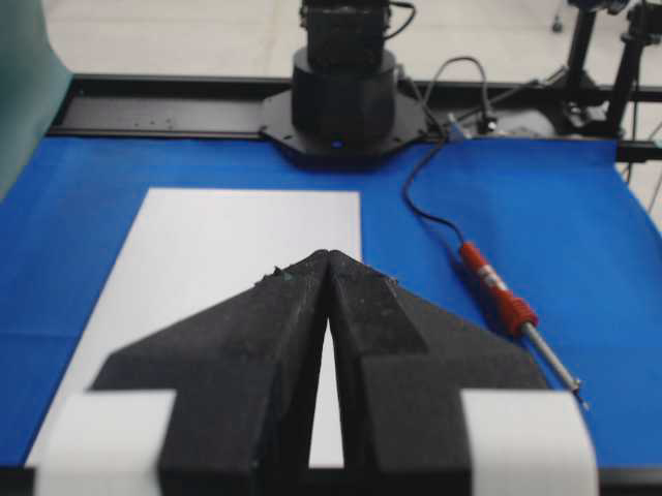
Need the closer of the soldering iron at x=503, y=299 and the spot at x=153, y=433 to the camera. the spot at x=153, y=433
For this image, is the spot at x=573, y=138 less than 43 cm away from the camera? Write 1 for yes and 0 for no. 0
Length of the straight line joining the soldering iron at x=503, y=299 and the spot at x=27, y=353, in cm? 33.8 cm
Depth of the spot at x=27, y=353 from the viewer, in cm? 45.4 cm
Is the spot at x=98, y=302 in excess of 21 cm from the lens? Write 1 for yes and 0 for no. 1
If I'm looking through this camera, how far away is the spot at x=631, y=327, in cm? 48.4 cm
